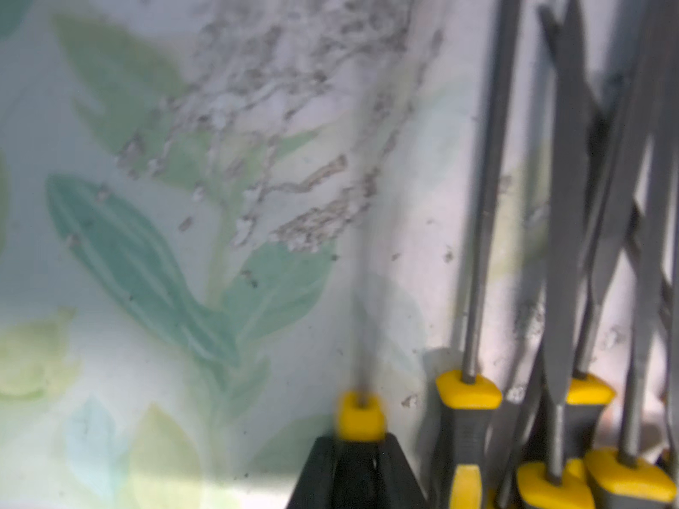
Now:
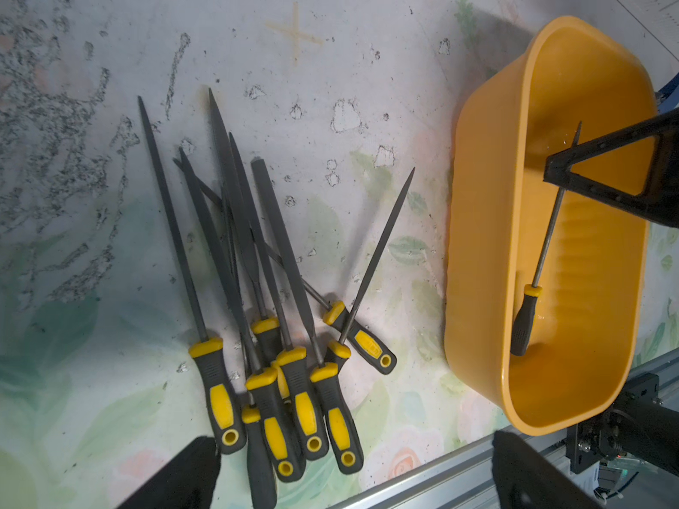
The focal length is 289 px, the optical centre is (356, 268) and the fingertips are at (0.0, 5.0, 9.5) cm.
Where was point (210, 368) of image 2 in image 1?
[469, 434]
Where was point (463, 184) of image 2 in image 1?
out of view
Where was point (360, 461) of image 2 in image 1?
out of view
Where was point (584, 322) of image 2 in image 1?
out of view
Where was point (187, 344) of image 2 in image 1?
[430, 369]
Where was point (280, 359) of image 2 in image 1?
[611, 477]
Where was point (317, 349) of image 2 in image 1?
out of view
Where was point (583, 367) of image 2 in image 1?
out of view
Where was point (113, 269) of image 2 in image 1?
[369, 213]
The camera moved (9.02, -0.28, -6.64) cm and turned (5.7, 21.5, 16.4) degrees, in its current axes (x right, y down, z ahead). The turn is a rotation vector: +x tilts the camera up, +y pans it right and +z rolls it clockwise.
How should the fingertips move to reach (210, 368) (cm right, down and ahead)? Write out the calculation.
Same point in image 1: (469, 434)
Lens distortion: small
Without the rotation = (469, 434) rotated by (-5.7, -21.5, -16.4) degrees = (403, 432)
Disparity in x = 403 - 210 = 193 px
Pixels from centre = 403 - 356 = 47 px
Depth = (focal length * move right - pixels from centre * move ahead) / disparity = (289 * 9.02 - 47 * (-6.64)) / 193 = (2606.78 - (-312.08)) / 193 = 2918.86 / 193 = 15.1 cm
Right of the camera ≈ -7.6 cm
Down from the camera ≈ 4.9 cm
From the fingertips = (right, down, depth) - fingertips = (-7.6, 4.9, 15.1) - (0.0, 5.0, 9.5) = (-7.6, -0.1, 5.6) cm
If I closed now, would that point be between the fingertips? no
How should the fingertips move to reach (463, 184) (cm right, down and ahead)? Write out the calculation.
Same point in image 1: out of view, so can't triangulate
Depth by eye ≈ 20.1 cm
Right of the camera ≈ 7.5 cm
Down from the camera ≈ -5.5 cm
From the fingertips = (right, down, depth) - fingertips = (7.5, -5.5, 20.1) - (0.0, 5.0, 9.5) = (7.5, -10.5, 10.6) cm
If I closed now, would that point be between the fingertips? no
